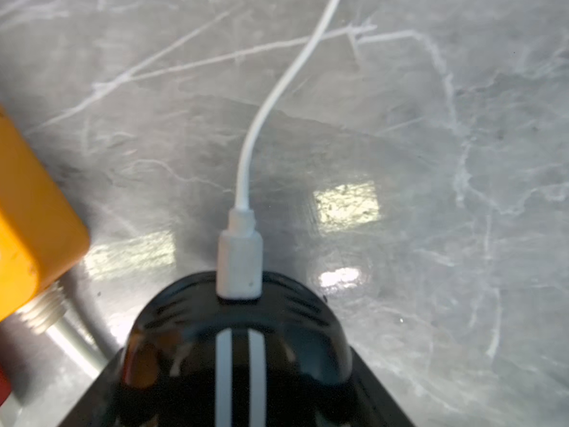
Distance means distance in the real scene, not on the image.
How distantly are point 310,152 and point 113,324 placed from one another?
0.331ft

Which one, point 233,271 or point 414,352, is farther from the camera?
point 414,352

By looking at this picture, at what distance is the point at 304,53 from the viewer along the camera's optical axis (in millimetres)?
111

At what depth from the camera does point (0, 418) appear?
11.2 centimetres

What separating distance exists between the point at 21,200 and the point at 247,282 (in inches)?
3.07

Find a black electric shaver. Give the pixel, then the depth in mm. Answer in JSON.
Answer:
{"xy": [236, 348], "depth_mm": 65}

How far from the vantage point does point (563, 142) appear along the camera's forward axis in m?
0.129

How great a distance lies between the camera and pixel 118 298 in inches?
4.90

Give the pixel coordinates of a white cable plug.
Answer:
(237, 262)

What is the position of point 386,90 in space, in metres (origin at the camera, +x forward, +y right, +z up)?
(0.117, 0.035, 0.041)

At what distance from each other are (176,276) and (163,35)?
8.4 cm

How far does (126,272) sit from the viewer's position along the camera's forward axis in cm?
12.2

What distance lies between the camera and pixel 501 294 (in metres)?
0.142

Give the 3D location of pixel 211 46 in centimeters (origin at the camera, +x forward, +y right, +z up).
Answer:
(10.6, -2.6, 5.4)

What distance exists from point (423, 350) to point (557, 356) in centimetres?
5.2

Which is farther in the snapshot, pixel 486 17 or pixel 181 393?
pixel 486 17

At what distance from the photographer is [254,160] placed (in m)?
0.118

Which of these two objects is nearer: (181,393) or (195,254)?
(181,393)

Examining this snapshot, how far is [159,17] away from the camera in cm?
10.2
